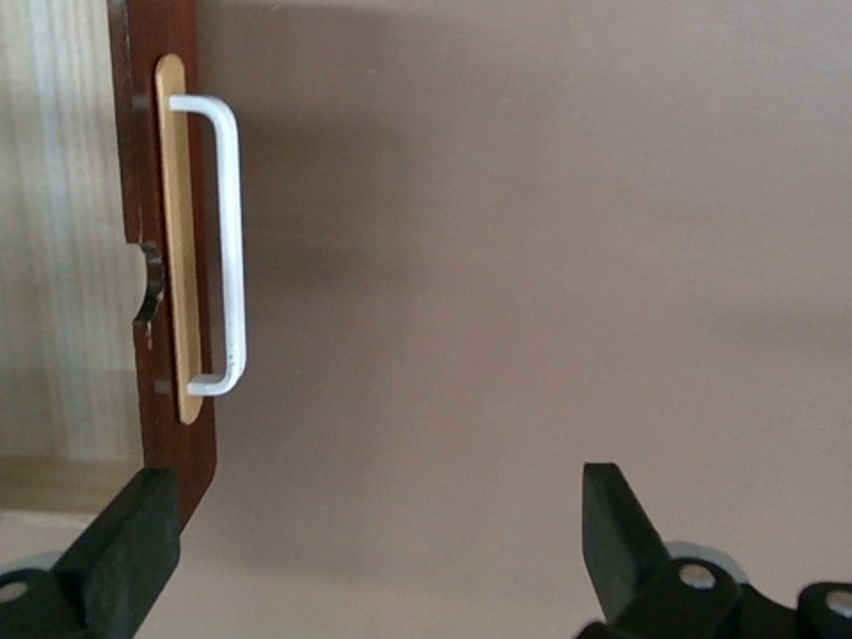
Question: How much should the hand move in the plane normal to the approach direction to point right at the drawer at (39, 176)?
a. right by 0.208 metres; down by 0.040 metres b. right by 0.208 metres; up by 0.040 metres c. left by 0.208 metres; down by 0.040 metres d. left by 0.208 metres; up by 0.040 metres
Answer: d

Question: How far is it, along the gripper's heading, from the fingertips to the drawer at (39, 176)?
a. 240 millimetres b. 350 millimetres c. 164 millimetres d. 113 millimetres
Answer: a

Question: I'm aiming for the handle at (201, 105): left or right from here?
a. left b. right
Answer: a

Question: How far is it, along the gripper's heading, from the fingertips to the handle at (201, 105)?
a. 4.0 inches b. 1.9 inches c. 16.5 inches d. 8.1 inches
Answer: d

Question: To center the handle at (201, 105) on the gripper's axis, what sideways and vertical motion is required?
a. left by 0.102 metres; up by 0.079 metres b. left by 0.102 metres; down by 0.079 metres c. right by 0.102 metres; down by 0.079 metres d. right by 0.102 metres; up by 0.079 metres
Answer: a

